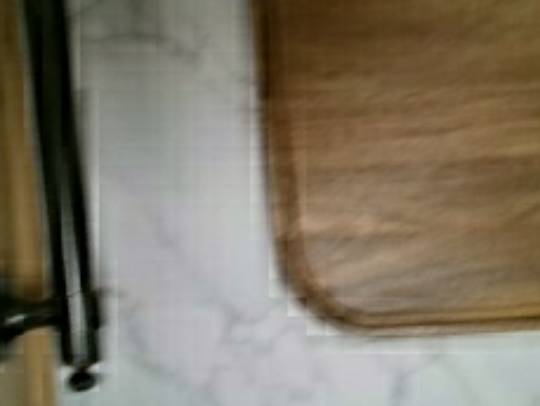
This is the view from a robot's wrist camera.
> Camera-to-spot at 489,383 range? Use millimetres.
Estimated at 449mm.
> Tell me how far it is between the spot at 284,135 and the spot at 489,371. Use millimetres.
They're about 192mm apart.
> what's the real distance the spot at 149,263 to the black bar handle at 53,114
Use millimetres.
Estimated: 126mm.
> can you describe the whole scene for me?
a brown wooden board or tray with a rounded corner lies on a white, grey-veined marble-look surface. on the left there's a long black bar, like a handle, next to a strip of light wood. the picture is pretty blurry.
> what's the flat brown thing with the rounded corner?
it looks like a wooden board or tray with a visible grain.
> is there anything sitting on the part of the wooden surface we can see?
no, the part in view is empty.
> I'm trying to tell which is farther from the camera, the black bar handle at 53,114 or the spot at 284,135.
The spot at 284,135 is more distant.
